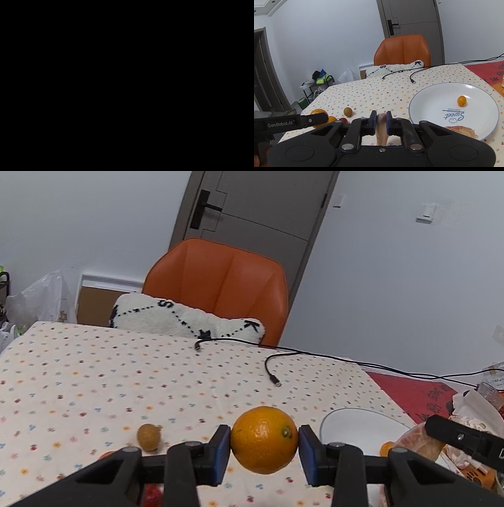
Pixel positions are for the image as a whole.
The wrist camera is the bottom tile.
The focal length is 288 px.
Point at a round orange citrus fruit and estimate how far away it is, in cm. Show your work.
Location: (264, 440)
Opposite edges: (235, 457), (294, 422)
Size in the image = √((294 - 235)² + (457 - 422)²) = 69 px
Real size ≈ 3.6 cm
Distance = focal length · real size / size in the image = 288 · 3.6 / 69 = 15.0 cm
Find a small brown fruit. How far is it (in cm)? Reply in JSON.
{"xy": [148, 437], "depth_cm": 25.2}
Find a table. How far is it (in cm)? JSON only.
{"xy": [76, 384], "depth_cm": 30.0}
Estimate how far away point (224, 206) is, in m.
1.464
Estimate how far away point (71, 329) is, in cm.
40.7
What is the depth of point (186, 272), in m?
0.885
